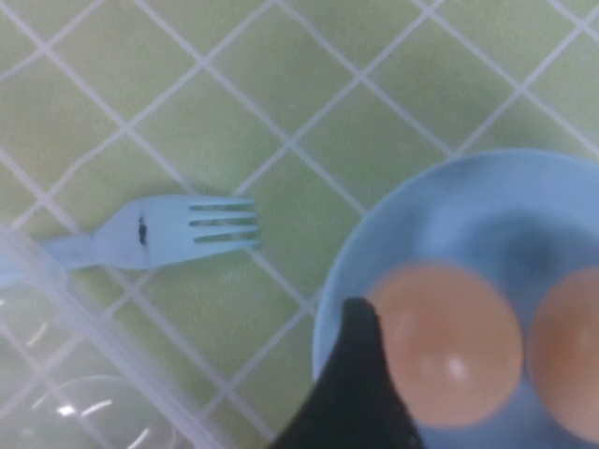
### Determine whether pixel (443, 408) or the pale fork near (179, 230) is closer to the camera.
Pixel (443, 408)

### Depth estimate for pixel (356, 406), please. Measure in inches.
Approximately 2.9 inches

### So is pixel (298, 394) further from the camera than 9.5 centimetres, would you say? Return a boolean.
True

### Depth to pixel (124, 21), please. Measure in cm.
Approximately 25.1 centimetres

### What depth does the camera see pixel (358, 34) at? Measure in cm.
Approximately 24.7 centimetres

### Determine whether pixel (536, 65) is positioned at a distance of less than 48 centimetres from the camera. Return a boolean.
True

